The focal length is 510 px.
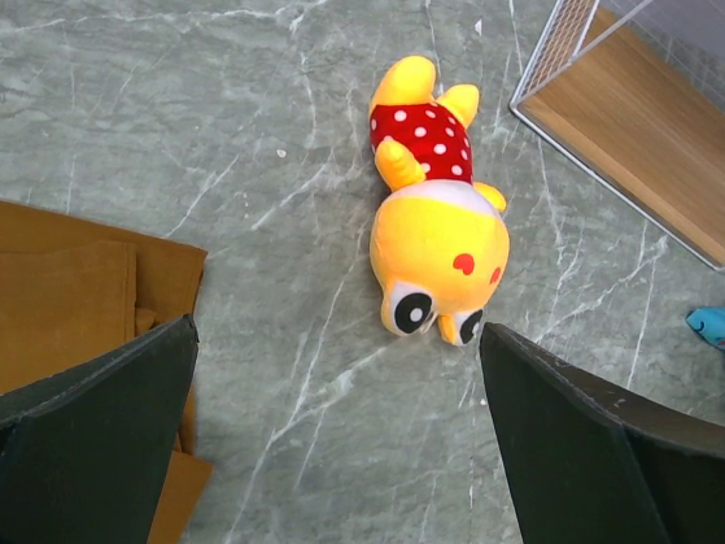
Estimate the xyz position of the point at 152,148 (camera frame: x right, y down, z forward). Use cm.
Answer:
(-14.9, -8.7, 35.8)

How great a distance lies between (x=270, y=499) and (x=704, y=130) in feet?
1.984

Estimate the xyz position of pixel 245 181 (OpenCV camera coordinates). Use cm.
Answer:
(-8.7, -6.8, 37.8)

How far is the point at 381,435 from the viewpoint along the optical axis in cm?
37.8

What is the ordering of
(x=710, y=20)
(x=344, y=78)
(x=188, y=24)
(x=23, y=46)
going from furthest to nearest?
(x=710, y=20) → (x=344, y=78) → (x=188, y=24) → (x=23, y=46)

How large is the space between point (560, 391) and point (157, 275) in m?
0.275

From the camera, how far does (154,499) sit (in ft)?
0.398

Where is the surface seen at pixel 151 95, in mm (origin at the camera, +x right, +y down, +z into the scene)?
(-153, -128, 364)

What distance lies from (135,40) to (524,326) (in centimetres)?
38.6

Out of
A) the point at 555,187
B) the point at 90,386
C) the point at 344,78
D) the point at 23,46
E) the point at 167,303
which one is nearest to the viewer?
the point at 90,386

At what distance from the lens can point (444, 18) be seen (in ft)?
1.585

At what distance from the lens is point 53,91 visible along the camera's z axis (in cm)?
34.0

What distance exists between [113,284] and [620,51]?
560mm

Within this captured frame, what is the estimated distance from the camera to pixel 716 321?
0.508 m

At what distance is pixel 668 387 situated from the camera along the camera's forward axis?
49.5 centimetres

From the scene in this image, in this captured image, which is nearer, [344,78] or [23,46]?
[23,46]

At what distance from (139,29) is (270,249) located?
7.49 inches

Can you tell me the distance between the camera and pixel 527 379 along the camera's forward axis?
107mm

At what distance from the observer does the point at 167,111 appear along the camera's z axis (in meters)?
0.367

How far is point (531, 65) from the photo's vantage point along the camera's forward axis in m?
0.508

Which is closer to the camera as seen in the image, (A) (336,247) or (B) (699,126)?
(A) (336,247)

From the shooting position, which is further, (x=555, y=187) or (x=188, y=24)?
(x=555, y=187)

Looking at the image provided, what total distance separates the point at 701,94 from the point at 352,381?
1.786ft
